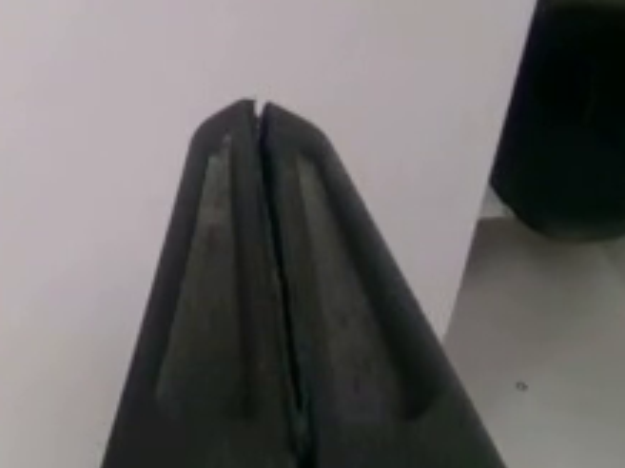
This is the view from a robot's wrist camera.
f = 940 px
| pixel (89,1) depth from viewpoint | 29 cm. |
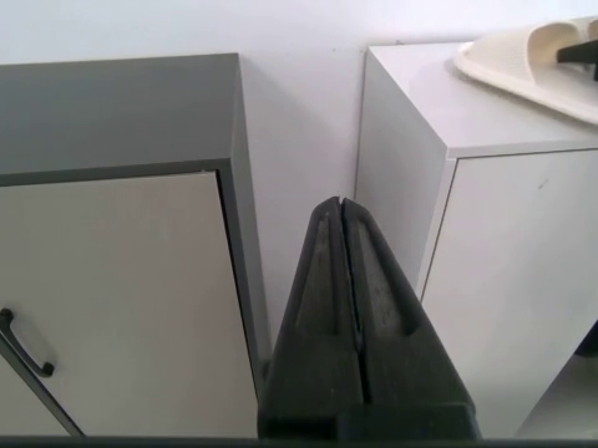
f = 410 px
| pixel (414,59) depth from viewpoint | 54 cm. |
